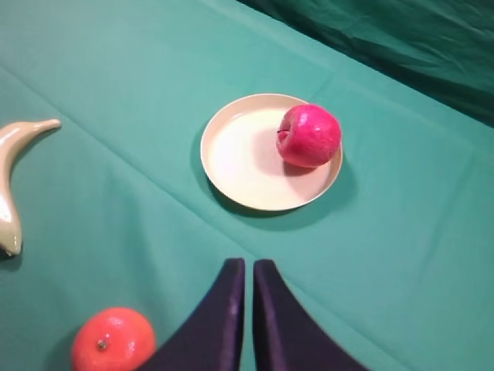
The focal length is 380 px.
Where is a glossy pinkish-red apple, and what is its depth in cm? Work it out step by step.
Position in the image: (309, 131)
Opposite edges: (297, 165), (321, 107)
Span in pixels = √((321 − 297)² + (165 − 107)²) = 63 px
True span ≈ 7.6 cm
Distance from the camera = focal length × true span / span in pixels = 380 × 7.6 / 63 = 45.8 cm
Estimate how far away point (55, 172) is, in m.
0.503
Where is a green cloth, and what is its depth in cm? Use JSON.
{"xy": [387, 259], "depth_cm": 44.4}
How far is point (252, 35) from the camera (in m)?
0.641
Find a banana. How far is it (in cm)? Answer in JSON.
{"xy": [16, 134], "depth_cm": 50.6}
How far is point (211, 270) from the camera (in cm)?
43.6
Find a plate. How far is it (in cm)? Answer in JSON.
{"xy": [244, 165], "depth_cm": 50.5}
